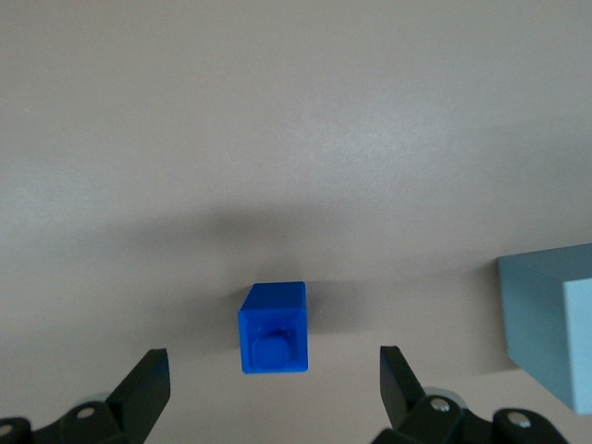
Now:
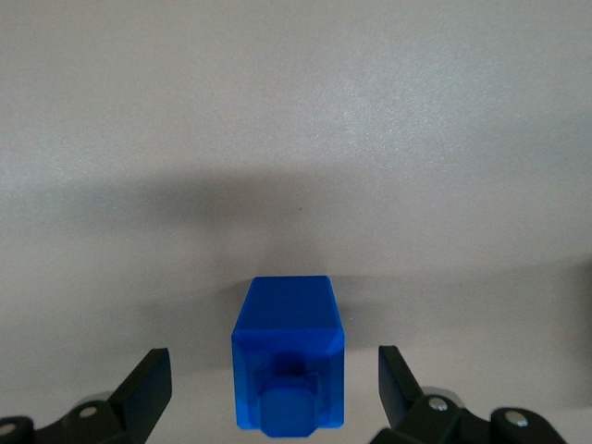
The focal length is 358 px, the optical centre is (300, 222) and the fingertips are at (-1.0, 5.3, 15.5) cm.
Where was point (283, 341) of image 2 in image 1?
[269, 315]
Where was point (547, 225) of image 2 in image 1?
[454, 242]
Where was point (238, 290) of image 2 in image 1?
[241, 294]
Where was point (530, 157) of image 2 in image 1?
[447, 187]
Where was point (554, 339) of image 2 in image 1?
[463, 323]
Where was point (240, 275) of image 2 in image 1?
[243, 283]
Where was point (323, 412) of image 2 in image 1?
[293, 359]
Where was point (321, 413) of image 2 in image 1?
[292, 360]
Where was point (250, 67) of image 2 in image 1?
[242, 123]
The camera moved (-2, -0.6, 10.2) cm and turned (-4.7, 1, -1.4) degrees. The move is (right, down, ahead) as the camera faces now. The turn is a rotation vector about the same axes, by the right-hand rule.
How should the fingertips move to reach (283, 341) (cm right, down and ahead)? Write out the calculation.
Same point in image 1: (269, 315)
Lens distortion: small
Corrected for the turn = (269, 315) rotated by (4.7, -1, 1.4) degrees = (261, 284)
Parallax in y = 284 - 341 = -57 px
Pixels from centre = 284 - 222 = 62 px
Depth = (focal length · move down - pixels from centre · move ahead) / parallax = (358 · (-0.6) - 62 · 10.2) / (-57) = (-214.8 - 632.4) / (-57) = -847.2 / (-57) = 14.9 cm
Right of the camera = (x - centre x) · depth / focal length = (283 - 300) · 14.9 / 358 = -0.7 cm
Down from the camera = (y - centre y) · depth / focal length = (341 - 222) · 14.9 / 358 = 5.0 cm
From the fingertips = (right, down, depth) - fingertips = (-0.7, 5.0, 14.9) - (-1.0, 5.3, 15.5) = (0.3, -0.3, -0.6) cm
Between the fingers? yes
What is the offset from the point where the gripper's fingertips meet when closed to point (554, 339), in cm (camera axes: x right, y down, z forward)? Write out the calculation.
Same point in image 1: (463, 323)
Lens distortion: small
Corrected for the turn = (463, 323) rotated by (4.7, -1, 1.4) degrees = (450, 295)
Parallax in x = 450 - 554 = -104 px
Pixels from centre = 450 - 300 = 150 px
Depth = (focal length · move right - pixels from centre · move ahead) / parallax = (358 · (-2) - 150 · 10.2) / (-104) = (-716 - 1530) / (-104) = -2246 / (-104) = 21.6 cm
Right of the camera ≈ 15.6 cm
Down from the camera ≈ 7.1 cm
From the fingertips = (right, down, depth) - fingertips = (15.6, 7.1, 21.6) - (-1.0, 5.3, 15.5) = (16.6, 1.8, 6.1) cm
Between the fingers? no
